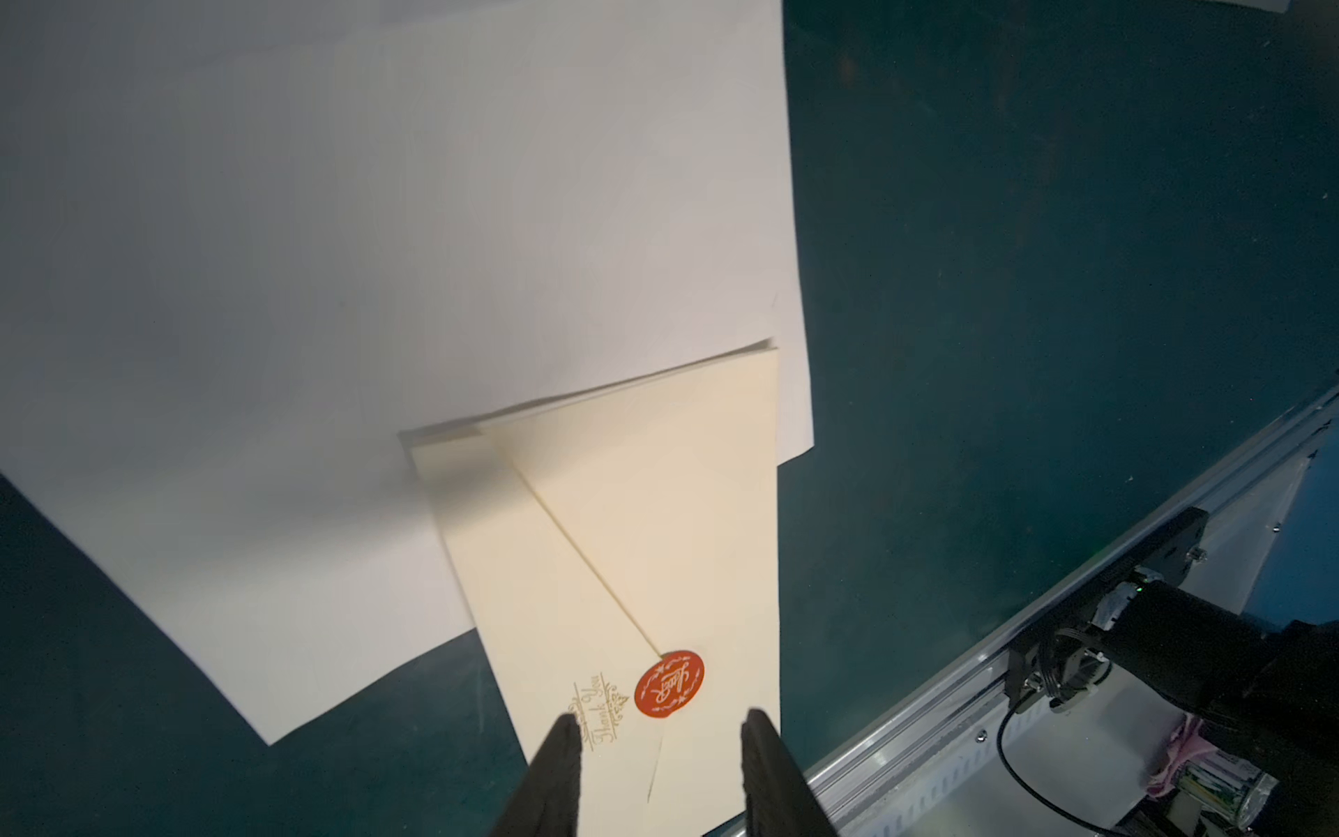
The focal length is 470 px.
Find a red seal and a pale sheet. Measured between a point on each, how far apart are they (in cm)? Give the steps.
Red seal: pixel (669, 683), depth ≈ 18.8 cm
Pale sheet: pixel (363, 254), depth ≈ 10.0 cm
Difference in the image plane ≈ 14.3 cm
Depth difference = 18.8 - 10.0 = 8.8 cm
Total distance = √(difference in the image plane² + depth difference²) = √(14.3² + 8.8²) = 16.8 cm
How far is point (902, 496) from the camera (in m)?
0.21
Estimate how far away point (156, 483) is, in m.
0.10
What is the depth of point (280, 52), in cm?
8.5
